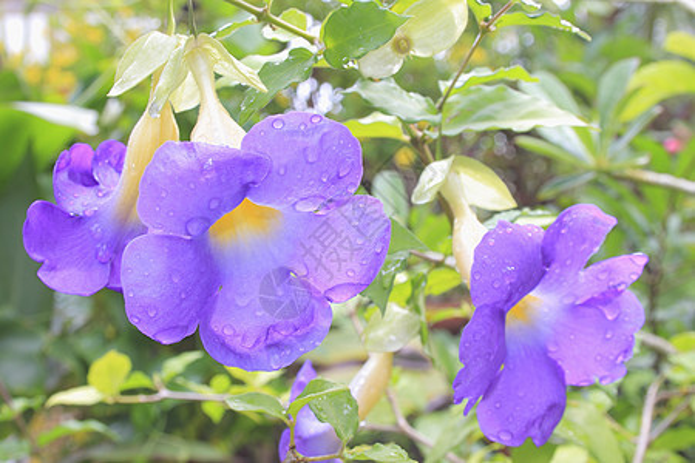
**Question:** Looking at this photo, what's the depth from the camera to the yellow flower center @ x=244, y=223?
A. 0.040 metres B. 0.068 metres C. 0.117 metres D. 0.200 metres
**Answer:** D

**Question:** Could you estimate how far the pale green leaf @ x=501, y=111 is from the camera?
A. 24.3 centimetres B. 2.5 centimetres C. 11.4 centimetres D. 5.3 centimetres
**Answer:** A

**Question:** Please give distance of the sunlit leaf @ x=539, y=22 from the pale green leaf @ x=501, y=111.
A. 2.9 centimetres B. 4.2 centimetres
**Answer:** A

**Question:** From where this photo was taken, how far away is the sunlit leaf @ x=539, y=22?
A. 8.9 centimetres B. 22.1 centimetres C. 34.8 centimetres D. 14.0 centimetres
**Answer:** B

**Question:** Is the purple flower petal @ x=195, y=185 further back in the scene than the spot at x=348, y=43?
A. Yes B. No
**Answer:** B

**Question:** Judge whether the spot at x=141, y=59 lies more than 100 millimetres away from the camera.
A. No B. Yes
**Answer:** B

